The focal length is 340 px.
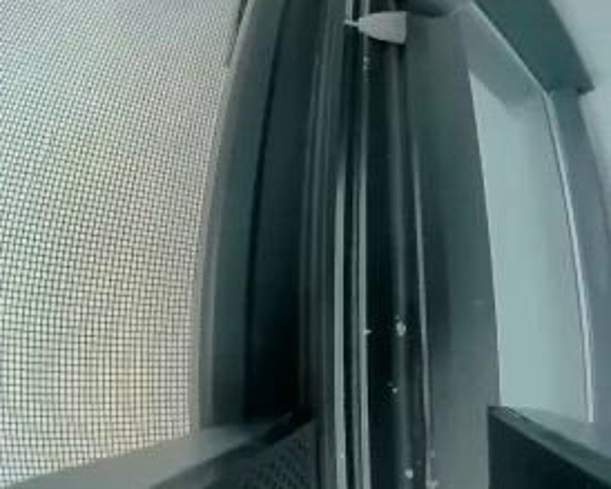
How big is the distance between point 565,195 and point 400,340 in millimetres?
718

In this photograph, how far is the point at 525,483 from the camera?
0.074 metres

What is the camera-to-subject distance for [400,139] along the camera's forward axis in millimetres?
147

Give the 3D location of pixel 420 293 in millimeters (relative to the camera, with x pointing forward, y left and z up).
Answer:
(129, -45, -20)

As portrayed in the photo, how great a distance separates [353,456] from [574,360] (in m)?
0.618

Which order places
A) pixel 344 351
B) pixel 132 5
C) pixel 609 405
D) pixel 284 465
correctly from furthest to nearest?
pixel 609 405 > pixel 132 5 > pixel 344 351 > pixel 284 465

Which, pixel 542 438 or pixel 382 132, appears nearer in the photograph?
pixel 542 438

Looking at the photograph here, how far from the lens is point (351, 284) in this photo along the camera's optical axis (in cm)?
13.6

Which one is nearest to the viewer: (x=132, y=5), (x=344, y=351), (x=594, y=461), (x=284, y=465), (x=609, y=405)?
(x=594, y=461)

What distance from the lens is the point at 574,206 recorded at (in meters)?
0.576

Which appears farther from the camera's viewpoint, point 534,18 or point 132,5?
point 534,18

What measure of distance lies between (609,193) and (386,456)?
778 mm

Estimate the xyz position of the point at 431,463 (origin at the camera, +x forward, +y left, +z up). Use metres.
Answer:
(0.112, -0.046, -0.088)

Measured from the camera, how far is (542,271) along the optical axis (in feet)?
1.599

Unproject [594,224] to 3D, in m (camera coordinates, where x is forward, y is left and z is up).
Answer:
(0.537, -0.597, 0.049)

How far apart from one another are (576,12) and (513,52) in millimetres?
160

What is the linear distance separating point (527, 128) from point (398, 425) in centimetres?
71.3

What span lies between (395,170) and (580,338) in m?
0.658

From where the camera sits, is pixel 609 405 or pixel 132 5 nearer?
pixel 132 5

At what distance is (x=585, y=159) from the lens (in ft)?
1.881

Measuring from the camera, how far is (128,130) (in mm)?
165

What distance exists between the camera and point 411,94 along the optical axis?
152mm

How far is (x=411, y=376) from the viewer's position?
0.123 metres
